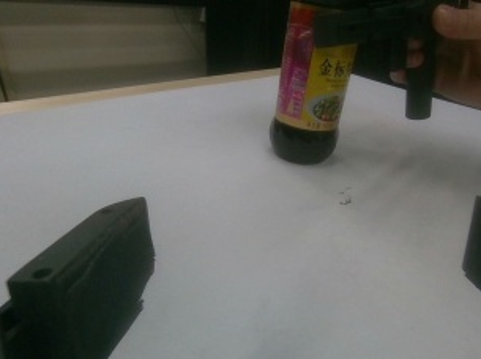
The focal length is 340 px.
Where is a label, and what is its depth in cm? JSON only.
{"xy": [314, 66], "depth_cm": 27.1}
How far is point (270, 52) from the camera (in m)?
1.363
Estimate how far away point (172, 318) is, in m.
0.166
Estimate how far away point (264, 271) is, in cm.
20.1
